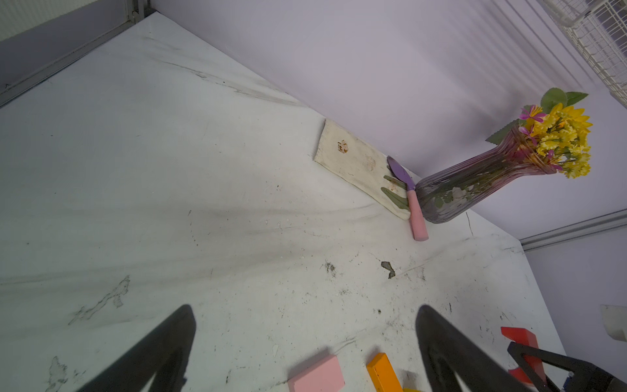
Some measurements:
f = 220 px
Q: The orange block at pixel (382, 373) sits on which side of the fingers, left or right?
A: right
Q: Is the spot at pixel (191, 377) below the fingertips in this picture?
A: yes
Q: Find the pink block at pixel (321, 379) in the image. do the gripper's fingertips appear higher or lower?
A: higher
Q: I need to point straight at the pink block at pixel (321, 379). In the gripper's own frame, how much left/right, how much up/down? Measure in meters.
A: right by 0.017 m; down by 0.191 m
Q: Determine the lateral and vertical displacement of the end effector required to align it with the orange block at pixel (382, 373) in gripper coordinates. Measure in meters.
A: right by 0.096 m; down by 0.228 m
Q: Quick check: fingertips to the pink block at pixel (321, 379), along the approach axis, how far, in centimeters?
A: 7.0 cm
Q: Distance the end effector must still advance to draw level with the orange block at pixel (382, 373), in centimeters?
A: 9.2 cm
